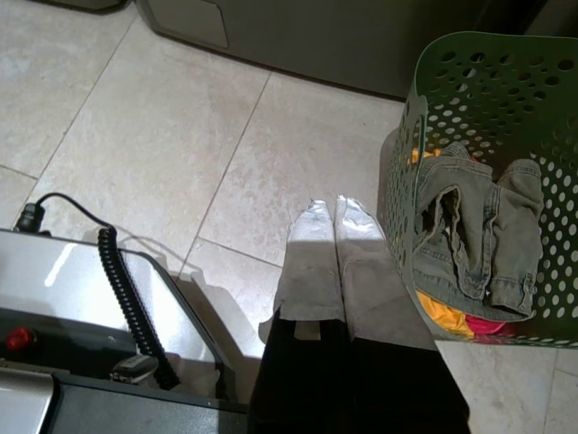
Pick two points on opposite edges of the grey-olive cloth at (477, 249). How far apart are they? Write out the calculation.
Physical size ~ 25.0 cm
Opposite edges: (474, 316), (481, 163)
Size in the image = sqrt((481 - 474)**2 + (316 - 163)**2) = 153 px
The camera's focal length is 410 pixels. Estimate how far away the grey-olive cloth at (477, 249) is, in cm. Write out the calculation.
Distance from the camera = focal length * physical size / size in the image = 410 * 25.0 / 153 = 67.0 cm
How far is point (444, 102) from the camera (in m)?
0.637
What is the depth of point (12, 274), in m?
0.482
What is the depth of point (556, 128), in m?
0.623
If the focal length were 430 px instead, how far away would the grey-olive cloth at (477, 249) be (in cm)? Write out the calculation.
Distance from the camera = focal length * physical size / size in the image = 430 * 25.0 / 153 = 70.3 cm
